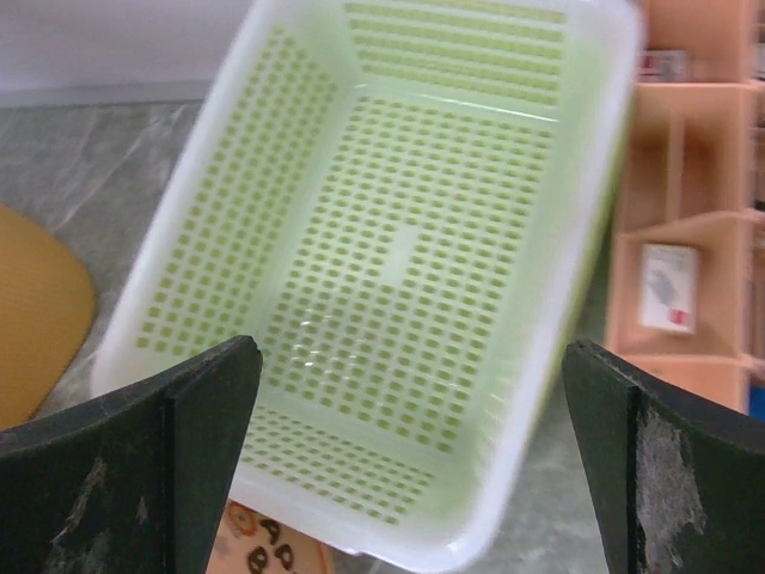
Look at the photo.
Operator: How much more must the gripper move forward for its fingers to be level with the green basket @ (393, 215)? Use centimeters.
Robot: 22.9
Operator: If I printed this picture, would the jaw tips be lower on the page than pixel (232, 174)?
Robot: yes
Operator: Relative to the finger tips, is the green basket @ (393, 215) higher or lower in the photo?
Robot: higher
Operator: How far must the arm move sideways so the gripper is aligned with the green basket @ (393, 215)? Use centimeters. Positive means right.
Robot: -2.4
